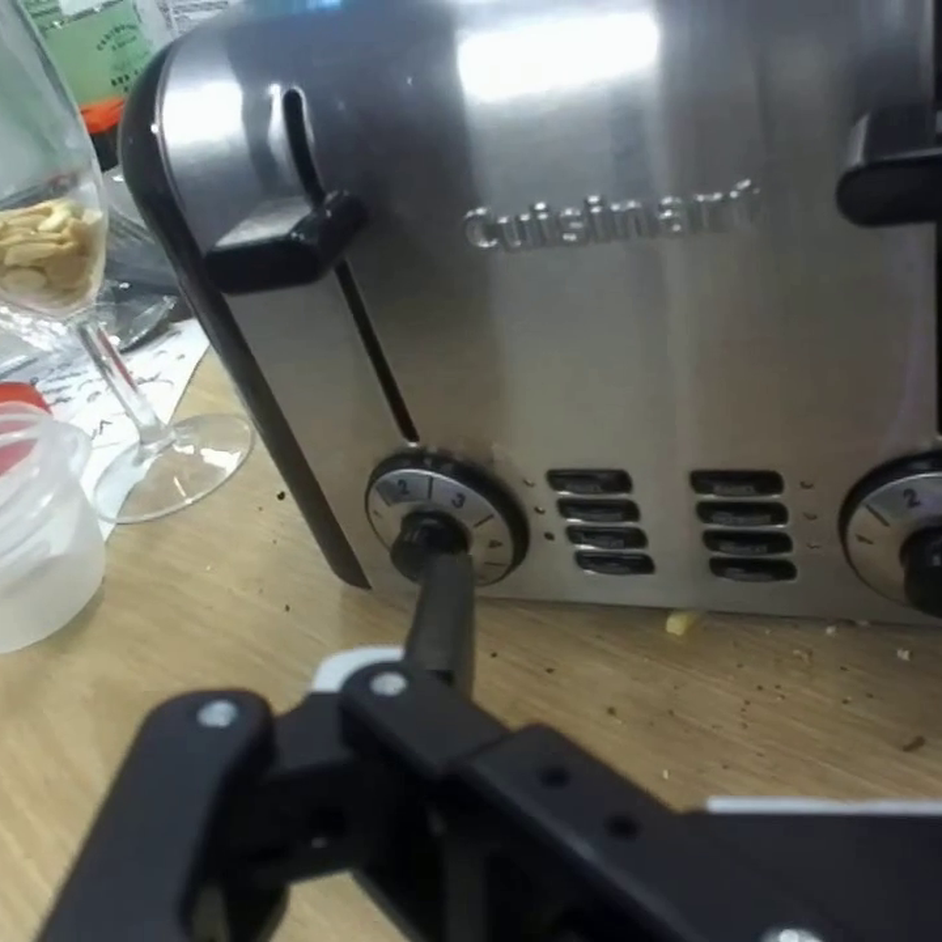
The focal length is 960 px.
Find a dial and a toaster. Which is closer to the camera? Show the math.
Dial: at (437, 505), depth ≈ 27.4 cm
Toaster: at (739, 305), depth ≈ 21.1 cm
Comparison: 21.1 < 27.4
Closer to the camera: toaster
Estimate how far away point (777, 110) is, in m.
0.183
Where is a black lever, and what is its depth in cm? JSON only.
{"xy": [920, 178], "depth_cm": 15.8}
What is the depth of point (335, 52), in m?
0.214
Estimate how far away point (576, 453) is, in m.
0.255
